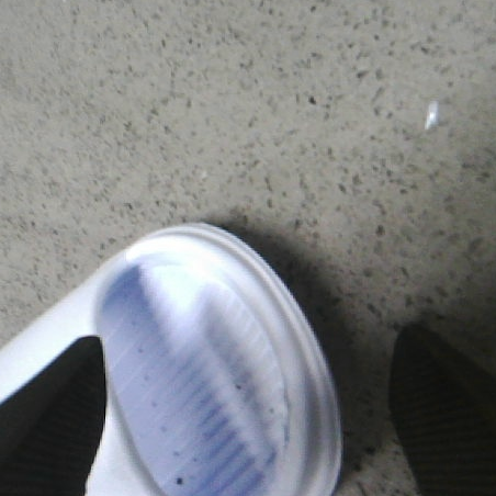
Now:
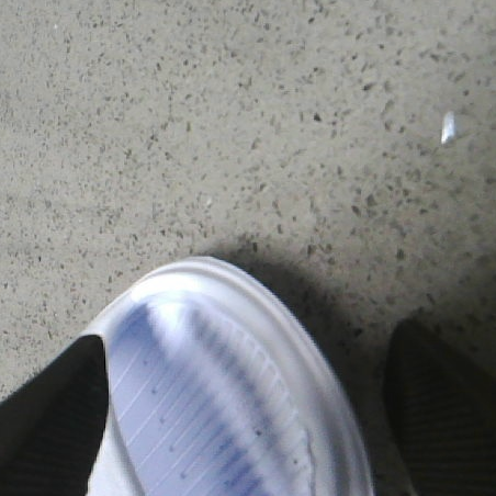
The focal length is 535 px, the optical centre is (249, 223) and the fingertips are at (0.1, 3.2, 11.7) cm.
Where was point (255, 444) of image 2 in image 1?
[235, 397]
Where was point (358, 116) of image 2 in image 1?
[350, 101]
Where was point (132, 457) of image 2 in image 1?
[122, 405]
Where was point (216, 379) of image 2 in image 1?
[201, 337]
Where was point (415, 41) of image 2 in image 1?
[408, 33]
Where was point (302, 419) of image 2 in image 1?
[280, 372]
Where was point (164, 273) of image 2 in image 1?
[158, 236]
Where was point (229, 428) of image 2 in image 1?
[211, 383]
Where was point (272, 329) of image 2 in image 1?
[261, 293]
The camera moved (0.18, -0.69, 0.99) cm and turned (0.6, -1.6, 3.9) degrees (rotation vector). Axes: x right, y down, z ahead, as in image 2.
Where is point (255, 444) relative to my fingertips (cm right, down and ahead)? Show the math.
In image 1: (235, 397)
Lens distortion: small
Corrected for the turn = (235, 397) rotated by (-0.6, 1.6, -3.9) degrees = (262, 403)
Shift in y = 403 - 444 = -41 px
Pixels from centre = 403 - 223 = 180 px
Depth = (focal length · move down - pixels from centre · move ahead) / shift = (535 · (-0.69) - 180 · 0.99) / (-41) = (-369.15 - 178.2) / (-41) = -547.35 / (-41) = 13.4 cm
Right of the camera = (x - centre x) · depth / focal length = (255 - 249) · 13.4 / 535 = 0.2 cm
Down from the camera = (y - centre y) · depth / focal length = (444 - 223) · 13.4 / 535 = 5.5 cm
Offset = (right, down, depth) - fingertips = (0.2, 5.5, 13.4) - (0.1, 3.2, 11.7) = (0.1, 2.3, 1.7) cm
Would closing now pinch that exact spot? no
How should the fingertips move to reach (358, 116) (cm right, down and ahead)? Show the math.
In image 1: (350, 101)
Lens distortion: small
Corrected for the turn = (350, 101) rotated by (-0.6, 1.6, -3.9) degrees = (357, 99)
Shift in y = 99 - 116 = -17 px
Pixels from centre = 99 - 223 = -124 px
Depth = (focal length · move down - pixels from centre · move ahead) / shift = (535 · (-0.69) - (-124) · 0.99) / (-17) = (-369.15 - (-122.76)) / (-17) = -246.39 / (-17) = 14.5 cm
Right of the camera = (x - centre x) · depth / focal length = (358 - 249) · 14.5 / 535 = 3.0 cm
Down from the camera = (y - centre y) · depth / focal length = (116 - 223) · 14.5 / 535 = -2.9 cm
Offset = (right, down, depth) - fingertips = (3.0, -2.9, 14.5) - (0.1, 3.2, 11.7) = (2.9, -6.1, 2.8) cm
Would closing now pinch that exact spot? no
